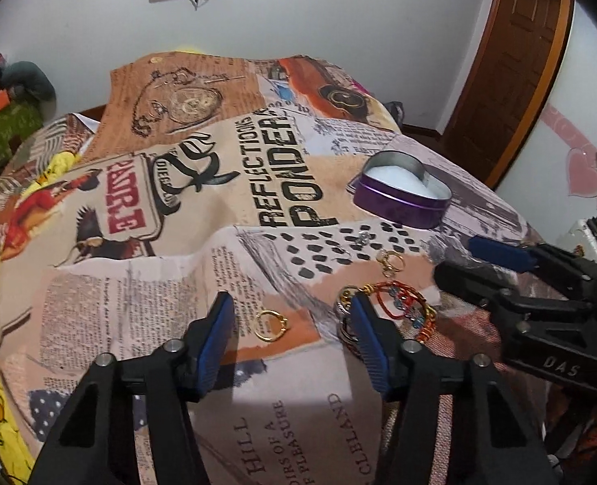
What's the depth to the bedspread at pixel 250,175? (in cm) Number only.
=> 23.7
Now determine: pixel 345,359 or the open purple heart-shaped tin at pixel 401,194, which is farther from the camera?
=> open purple heart-shaped tin at pixel 401,194
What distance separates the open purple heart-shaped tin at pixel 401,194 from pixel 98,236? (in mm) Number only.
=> 277
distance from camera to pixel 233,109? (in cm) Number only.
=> 45.6
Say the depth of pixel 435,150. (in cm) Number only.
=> 176.4
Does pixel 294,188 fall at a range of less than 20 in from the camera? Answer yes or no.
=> yes
